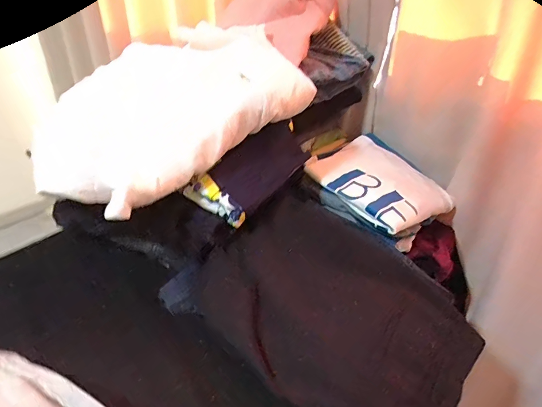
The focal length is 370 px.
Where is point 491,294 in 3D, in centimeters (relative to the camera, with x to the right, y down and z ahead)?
(45.0, 18.5, 76.2)

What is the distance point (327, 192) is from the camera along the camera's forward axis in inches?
27.01

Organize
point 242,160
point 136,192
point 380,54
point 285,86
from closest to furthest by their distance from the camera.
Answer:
point 136,192, point 285,86, point 242,160, point 380,54

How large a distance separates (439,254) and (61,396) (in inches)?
23.92

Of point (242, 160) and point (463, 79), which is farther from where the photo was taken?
point (242, 160)

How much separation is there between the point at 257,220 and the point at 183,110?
199 millimetres

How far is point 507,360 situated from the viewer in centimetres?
76.7

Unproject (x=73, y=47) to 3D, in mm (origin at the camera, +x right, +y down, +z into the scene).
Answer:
(-644, -508, 1217)

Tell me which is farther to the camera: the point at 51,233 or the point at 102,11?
the point at 102,11

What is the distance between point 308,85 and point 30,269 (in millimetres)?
583

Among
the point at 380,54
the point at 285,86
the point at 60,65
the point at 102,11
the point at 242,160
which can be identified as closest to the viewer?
the point at 285,86

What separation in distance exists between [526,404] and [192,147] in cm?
85.5

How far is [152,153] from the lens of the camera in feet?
1.614

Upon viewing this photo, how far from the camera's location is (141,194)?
19.40 inches

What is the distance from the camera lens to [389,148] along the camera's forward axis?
0.815 metres

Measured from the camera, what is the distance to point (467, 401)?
2.774 feet

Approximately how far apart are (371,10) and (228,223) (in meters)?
0.480

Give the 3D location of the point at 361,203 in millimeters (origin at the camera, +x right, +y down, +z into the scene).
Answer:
(157, 0, 649)

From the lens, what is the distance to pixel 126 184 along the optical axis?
48.4 centimetres

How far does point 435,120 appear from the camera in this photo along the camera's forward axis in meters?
0.669

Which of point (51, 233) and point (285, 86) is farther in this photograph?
point (51, 233)

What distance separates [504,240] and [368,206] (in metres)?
0.364

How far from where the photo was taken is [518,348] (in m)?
0.743
